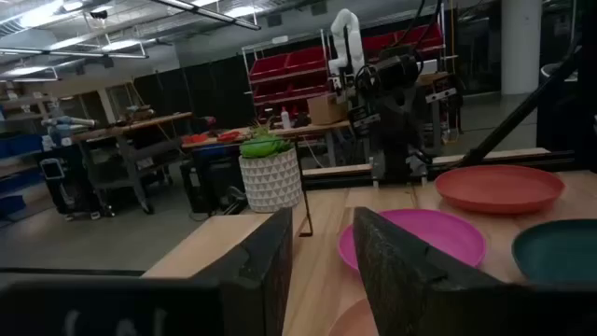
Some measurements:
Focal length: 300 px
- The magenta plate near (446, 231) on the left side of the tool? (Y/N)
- N
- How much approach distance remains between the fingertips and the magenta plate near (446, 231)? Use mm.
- 299 millimeters
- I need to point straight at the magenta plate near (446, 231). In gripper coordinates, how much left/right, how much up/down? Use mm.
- right by 209 millimeters / down by 187 millimeters
